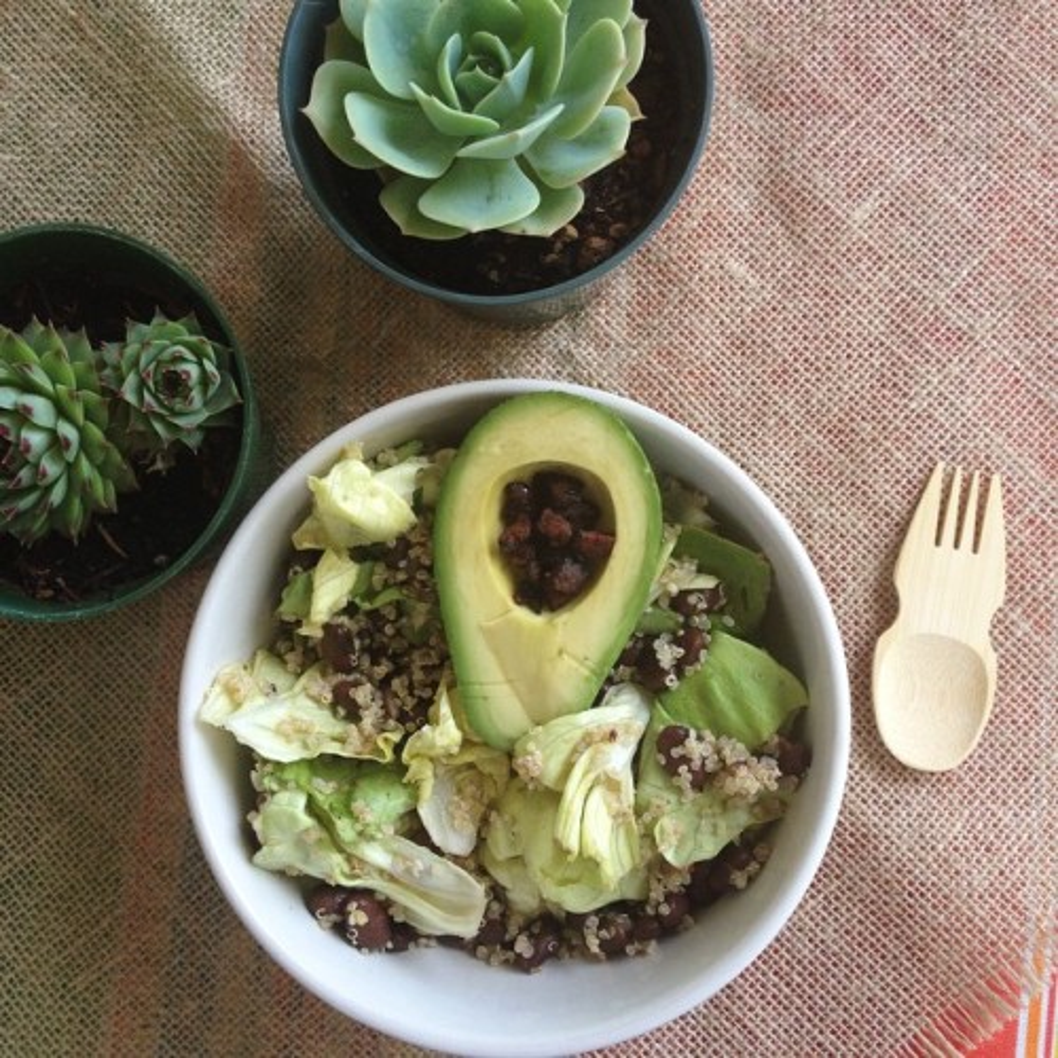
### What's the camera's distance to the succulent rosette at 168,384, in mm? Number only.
601

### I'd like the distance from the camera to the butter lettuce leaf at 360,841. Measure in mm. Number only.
601

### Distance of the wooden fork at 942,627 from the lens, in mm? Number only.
673

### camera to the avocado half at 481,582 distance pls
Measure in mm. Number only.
588

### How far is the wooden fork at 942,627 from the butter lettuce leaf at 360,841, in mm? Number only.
202

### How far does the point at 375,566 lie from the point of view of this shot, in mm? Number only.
614

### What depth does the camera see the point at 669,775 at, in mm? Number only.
603

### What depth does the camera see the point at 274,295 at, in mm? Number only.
685

